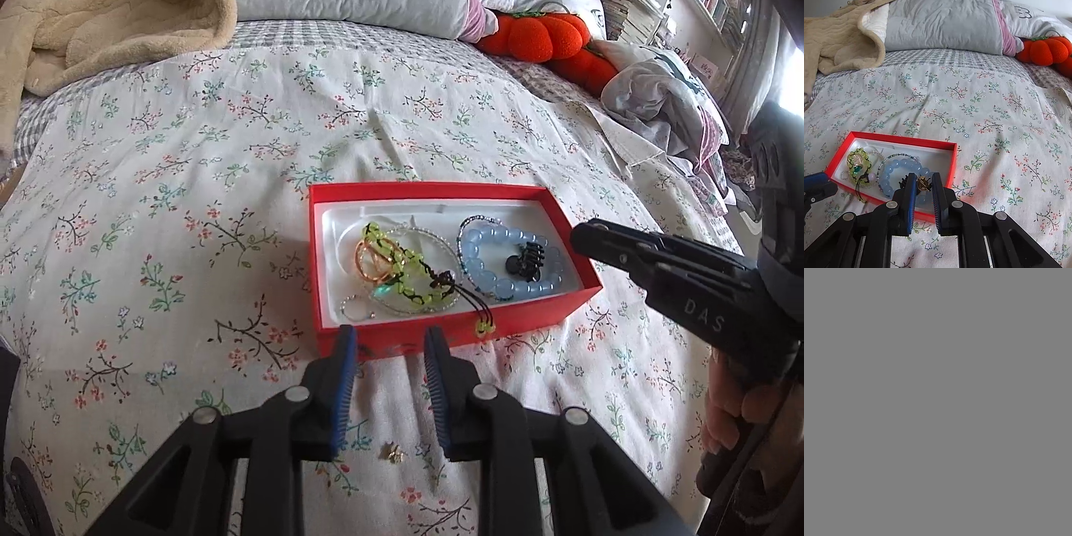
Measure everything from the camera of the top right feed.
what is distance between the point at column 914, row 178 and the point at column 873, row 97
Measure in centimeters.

37.6

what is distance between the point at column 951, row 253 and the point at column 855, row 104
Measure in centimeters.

43.2

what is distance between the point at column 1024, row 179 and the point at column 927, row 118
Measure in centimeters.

21.3

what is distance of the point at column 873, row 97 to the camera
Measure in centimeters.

40.2

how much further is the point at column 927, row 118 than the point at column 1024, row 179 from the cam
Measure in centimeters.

9.9

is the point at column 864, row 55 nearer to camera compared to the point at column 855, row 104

no

